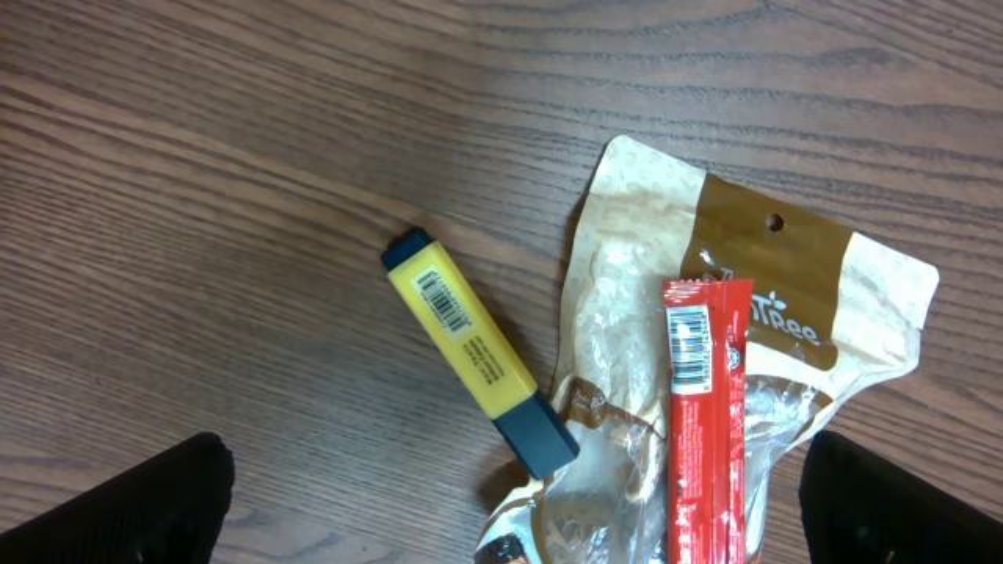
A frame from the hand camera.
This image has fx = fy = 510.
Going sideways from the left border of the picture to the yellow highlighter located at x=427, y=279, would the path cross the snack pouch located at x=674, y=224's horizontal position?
no
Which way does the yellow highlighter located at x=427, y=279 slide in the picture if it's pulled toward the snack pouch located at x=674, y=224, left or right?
right
